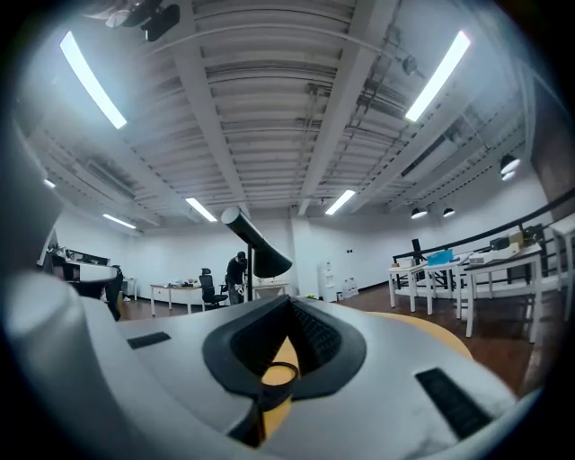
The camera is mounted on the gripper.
distance camera the spot at (315, 213)
(in m)
=> 4.40 meters
Please verify whether the lens is less than 5 meters from the spot at (252, 171). Yes or no?
=> yes
Quick one: depth of the spot at (402, 252)? (in m)
=> 4.27 meters
Distance from camera to the spot at (349, 290) minus distance to the spot at (179, 200): what is it? (in m)
=> 0.74 meters
